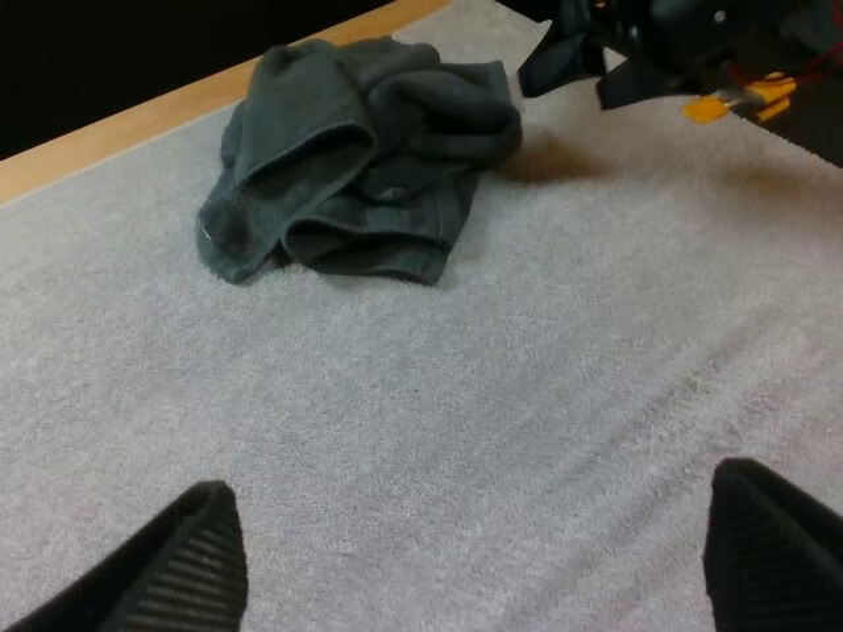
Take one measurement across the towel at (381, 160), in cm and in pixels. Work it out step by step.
True size: about 20.9 cm
Opposite edges: (223, 160), (501, 161)
Size in pixels = sqrt((501 - 223)^2 + (161 - 160)^2) = 278 px
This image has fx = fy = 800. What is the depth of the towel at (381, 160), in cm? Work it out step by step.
Distance from the camera = focal length * true size / size in pixels = 800 * 20.9 / 278 = 60.1 cm
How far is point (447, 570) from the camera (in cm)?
41.2
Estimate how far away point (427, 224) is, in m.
0.557
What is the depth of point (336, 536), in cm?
42.4
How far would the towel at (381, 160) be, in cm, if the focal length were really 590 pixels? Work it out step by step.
Distance from the camera = focal length * true size / size in pixels = 590 * 20.9 / 278 = 44.4 cm
